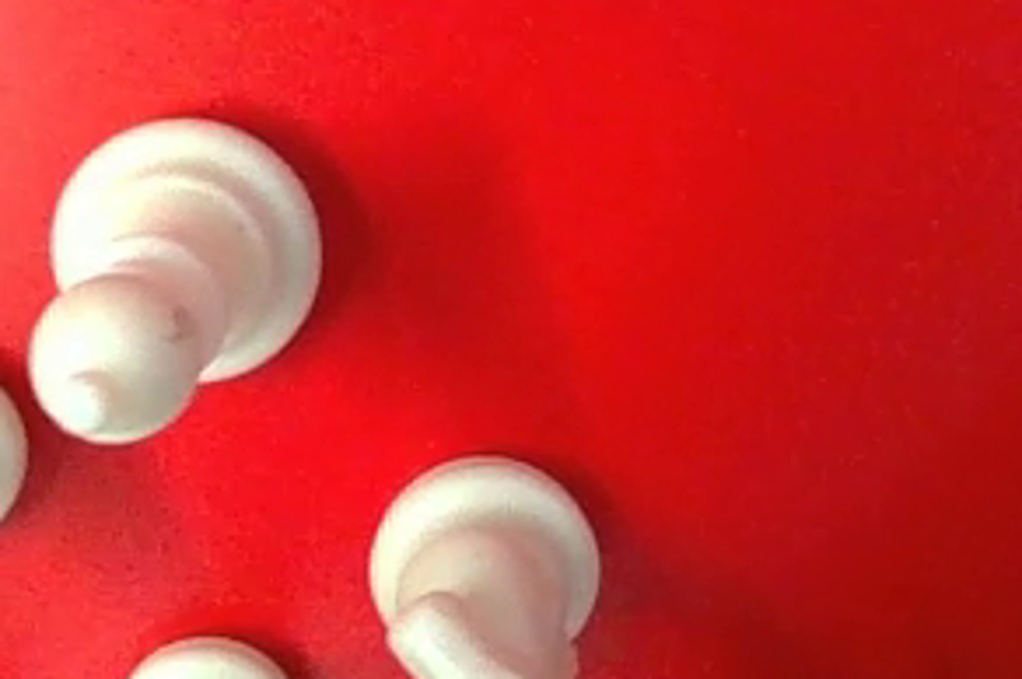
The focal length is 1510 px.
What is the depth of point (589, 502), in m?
0.121
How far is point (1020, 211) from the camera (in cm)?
11.4
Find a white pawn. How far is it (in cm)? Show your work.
Position in the image: (183, 211)
Opposite edges: (53, 262), (307, 312)
Size in pixels = √((307 − 53)² + (312 − 262)²) = 259 px
Real size ≈ 1.9 cm
Distance from the camera = focal length × real size / size in pixels = 1510 × 1.9 / 259 = 11.1 cm
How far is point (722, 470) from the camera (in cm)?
12.0
